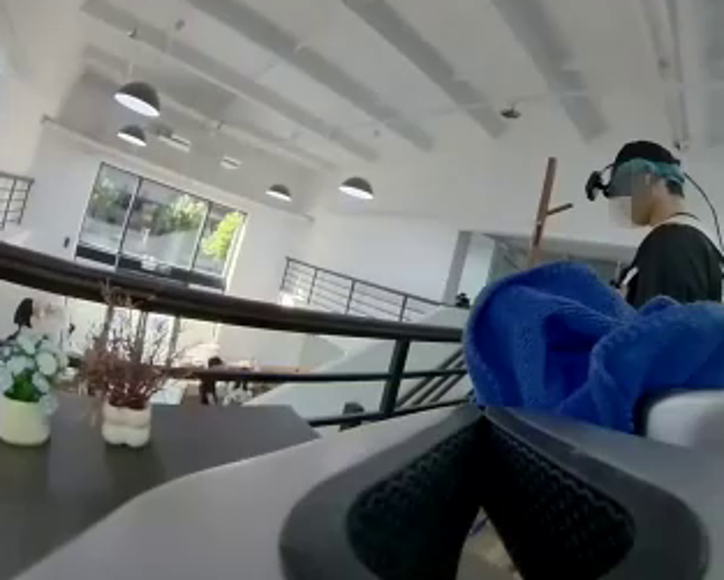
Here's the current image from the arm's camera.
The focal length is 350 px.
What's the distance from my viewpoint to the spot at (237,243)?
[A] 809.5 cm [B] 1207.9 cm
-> A
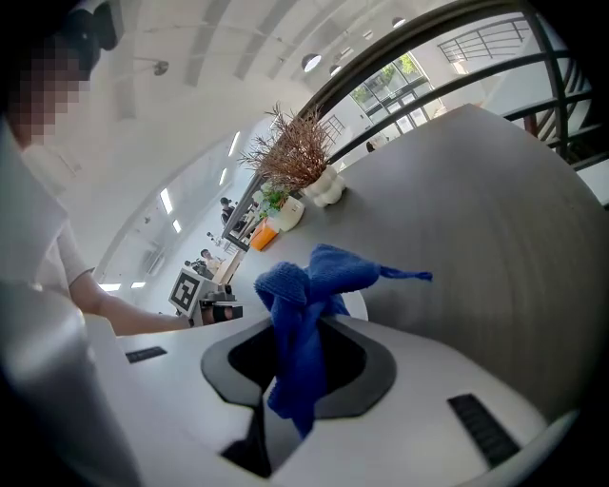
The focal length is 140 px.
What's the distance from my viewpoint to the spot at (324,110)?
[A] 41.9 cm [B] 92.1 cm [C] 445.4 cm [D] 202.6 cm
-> A
